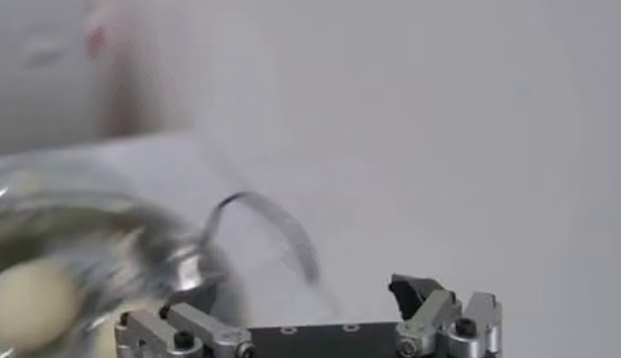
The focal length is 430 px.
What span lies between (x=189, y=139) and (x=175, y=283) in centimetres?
53.4

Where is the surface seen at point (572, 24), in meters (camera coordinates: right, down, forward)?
(0.180, -0.107, 0.309)

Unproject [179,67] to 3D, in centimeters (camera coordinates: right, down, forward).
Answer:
(-28.2, -24.0, 90.7)

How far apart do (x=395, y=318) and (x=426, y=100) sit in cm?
26.9

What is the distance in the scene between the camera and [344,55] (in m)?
0.51

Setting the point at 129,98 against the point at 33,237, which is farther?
the point at 129,98

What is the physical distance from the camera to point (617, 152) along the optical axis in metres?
0.30

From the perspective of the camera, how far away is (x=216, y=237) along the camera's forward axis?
0.68 m

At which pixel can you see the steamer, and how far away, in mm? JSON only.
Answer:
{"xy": [20, 220], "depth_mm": 386}

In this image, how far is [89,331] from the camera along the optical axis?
355 mm

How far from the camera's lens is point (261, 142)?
70.2 centimetres

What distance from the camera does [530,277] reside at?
1.224ft

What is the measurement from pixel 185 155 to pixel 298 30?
0.38 meters

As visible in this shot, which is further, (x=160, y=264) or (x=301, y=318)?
(x=301, y=318)

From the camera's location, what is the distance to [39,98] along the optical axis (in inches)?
38.50

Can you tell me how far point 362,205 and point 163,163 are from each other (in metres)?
0.44

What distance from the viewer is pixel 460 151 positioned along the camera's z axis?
1.321 ft

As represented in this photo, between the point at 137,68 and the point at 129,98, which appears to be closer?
the point at 137,68
